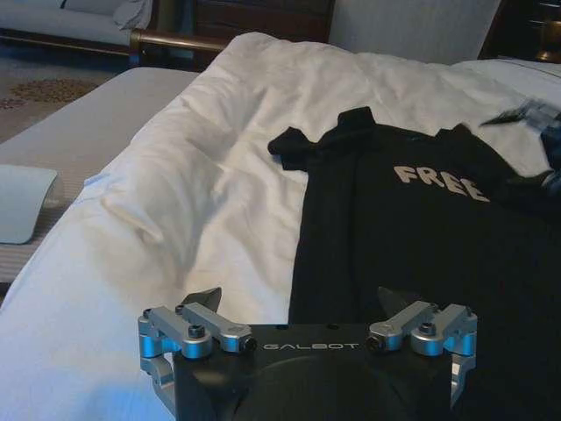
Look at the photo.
Of point <445, 201> and point <97, 181>, the camera is farther from point <445, 201>.
Of point <544, 409> and point <357, 15>, the camera is farther from point <357, 15>.
Of point <25, 88> and point <262, 75>, the camera is farther from point <25, 88>.
Measured point to point, point <329, 24> and point <445, 201> are 284.9 cm apart.
The range from the camera to point <329, 24> is 286.8 cm.
